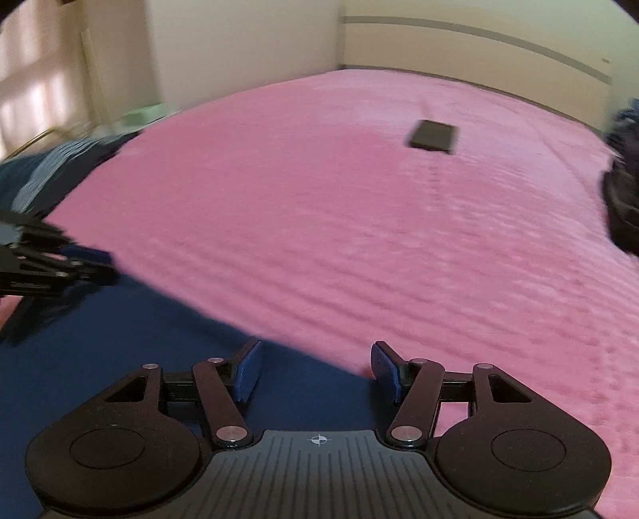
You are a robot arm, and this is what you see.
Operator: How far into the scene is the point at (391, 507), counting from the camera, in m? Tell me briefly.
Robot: Roughly 0.040m.
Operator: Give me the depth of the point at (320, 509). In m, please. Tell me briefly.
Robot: 0.040m or so.
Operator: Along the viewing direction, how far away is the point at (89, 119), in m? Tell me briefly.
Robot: Its depth is about 0.746m.
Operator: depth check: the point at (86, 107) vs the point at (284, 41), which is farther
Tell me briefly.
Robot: The point at (284, 41).
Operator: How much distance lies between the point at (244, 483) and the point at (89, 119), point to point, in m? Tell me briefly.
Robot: 1.236m
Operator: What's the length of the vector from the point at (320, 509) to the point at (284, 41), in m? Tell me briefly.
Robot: ~1.588m
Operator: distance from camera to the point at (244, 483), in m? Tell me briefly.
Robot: Close to 0.044m.
